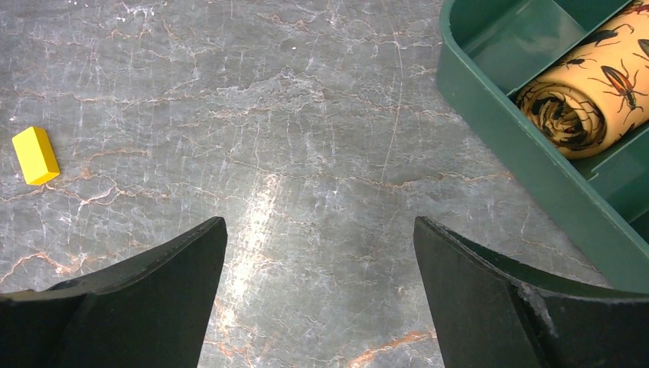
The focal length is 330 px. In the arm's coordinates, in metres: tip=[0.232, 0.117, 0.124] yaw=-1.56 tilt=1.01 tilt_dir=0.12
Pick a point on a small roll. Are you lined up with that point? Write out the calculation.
Small roll: pixel (585, 101)
Going straight down, the gripper lands at: (346, 222)
Gap right in the image ≈ 0.135 m
Gap up in the image ≈ 0.064 m
Image right, in the arm's axes = (cos(yaw), sin(yaw)) = (cos(-1.56), sin(-1.56)) = (0.011, -1.000)
Image up, in the arm's axes = (-sin(yaw), cos(yaw)) = (1.000, 0.011)
Move = gap right × image right + gap up × image up = 0.135 × (0.011, -1.000) + 0.064 × (1.000, 0.011) = (0.065, -0.134) m
New position = tip + move = (0.232, 0.117) + (0.065, -0.134) = (0.297, -0.017) m
Distance to move = √(0.065² + (-0.134)²) = 0.149 m
Lined up (within 0.02 m)? 0.149 ≥ 0.02, so no
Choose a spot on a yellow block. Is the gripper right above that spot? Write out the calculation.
Yellow block: pixel (32, 146)
Going straight down, the gripper lands at: (346, 222)
Gap right in the image ≈ -0.294 m
Gap up in the image ≈ 0.071 m
Image right, in the arm's axes = (cos(yaw), sin(yaw)) = (cos(-1.56), sin(-1.56)) = (0.011, -1.000)
Image up, in the arm's axes = (-sin(yaw), cos(yaw)) = (1.000, 0.011)
Move = gap right × image right + gap up × image up = -0.294 × (0.011, -1.000) + 0.071 × (1.000, 0.011) = (0.068, 0.295) m
New position = tip + move = (0.232, 0.117) + (0.068, 0.295) = (0.300, 0.412) m
Distance to move = √(0.068² + 0.295²) = 0.303 m
Lined up (within 0.02 m)? 0.303 ≥ 0.02, so no
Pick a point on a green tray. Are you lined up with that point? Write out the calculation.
Green tray: pixel (506, 36)
Going straight down, the gripper lands at: (346, 222)
Gap right in the image ≈ 0.124 m
Gap up in the image ≈ 0.142 m
Image right, in the arm's axes = (cos(yaw), sin(yaw)) = (cos(-1.56), sin(-1.56)) = (0.011, -1.000)
Image up, in the arm's axes = (-sin(yaw), cos(yaw)) = (1.000, 0.011)
Move = gap right × image right + gap up × image up = 0.124 × (0.011, -1.000) + 0.142 × (1.000, 0.011) = (0.143, -0.122) m
New position = tip + move = (0.232, 0.117) + (0.143, -0.122) = (0.375, -0.005) m
Distance to move = √(0.143² + (-0.122)²) = 0.188 m
Lined up (within 0.02 m)? 0.188 ≥ 0.02, so no
